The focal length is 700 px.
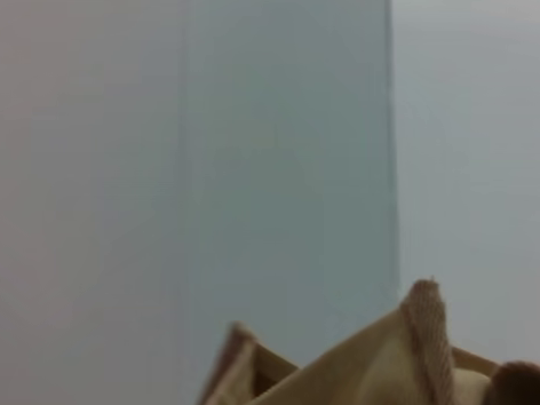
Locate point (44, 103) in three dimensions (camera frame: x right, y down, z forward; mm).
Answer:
(-169, -74, 517)

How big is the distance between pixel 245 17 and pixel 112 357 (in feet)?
1.158

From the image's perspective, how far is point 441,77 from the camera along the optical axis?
0.861 m

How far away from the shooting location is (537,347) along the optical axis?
87.1cm

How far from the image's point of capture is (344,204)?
0.809 meters

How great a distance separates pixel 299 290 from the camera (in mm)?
741

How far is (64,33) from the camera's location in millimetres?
533

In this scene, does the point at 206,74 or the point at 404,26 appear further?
the point at 404,26

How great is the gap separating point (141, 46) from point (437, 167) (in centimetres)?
42.6

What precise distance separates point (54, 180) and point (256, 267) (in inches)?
9.52

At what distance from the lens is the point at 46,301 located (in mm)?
514

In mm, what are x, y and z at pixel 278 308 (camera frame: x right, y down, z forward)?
(9, 109, 717)

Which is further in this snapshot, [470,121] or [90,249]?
[470,121]

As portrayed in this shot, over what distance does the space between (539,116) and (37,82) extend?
1.922 feet

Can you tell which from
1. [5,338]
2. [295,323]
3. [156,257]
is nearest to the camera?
[5,338]

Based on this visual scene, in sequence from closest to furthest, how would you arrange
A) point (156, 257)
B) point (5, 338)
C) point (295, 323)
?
1. point (5, 338)
2. point (156, 257)
3. point (295, 323)

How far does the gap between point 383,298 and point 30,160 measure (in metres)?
0.499

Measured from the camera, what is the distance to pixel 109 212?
56.0 cm

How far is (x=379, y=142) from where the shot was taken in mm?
867

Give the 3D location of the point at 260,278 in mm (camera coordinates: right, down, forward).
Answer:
(-10, 76, 697)

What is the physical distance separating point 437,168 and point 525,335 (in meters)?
0.230

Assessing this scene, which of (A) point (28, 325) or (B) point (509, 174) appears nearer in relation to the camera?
(A) point (28, 325)

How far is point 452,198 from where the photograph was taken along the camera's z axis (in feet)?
2.842
